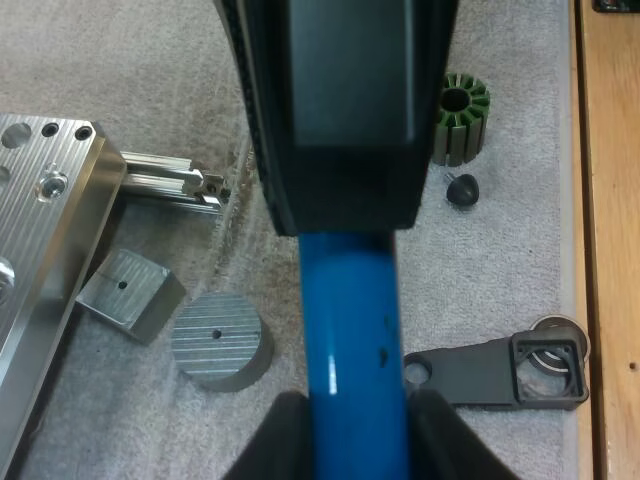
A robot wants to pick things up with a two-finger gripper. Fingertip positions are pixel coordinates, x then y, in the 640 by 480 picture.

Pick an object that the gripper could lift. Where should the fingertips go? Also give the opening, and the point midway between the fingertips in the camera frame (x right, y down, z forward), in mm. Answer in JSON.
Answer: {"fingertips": [[429, 193], [495, 201]], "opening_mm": 39, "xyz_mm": [78, -32, 367]}

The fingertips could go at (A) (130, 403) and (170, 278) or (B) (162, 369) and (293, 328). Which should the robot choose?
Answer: B

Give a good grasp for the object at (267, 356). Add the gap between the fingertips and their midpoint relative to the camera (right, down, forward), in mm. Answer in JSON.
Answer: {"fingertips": [[178, 394], [274, 303]], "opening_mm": 71, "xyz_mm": [-58, 54, 340]}

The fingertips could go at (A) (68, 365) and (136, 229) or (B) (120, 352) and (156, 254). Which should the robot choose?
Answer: B

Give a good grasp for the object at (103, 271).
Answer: [[113, 349], [163, 255]]

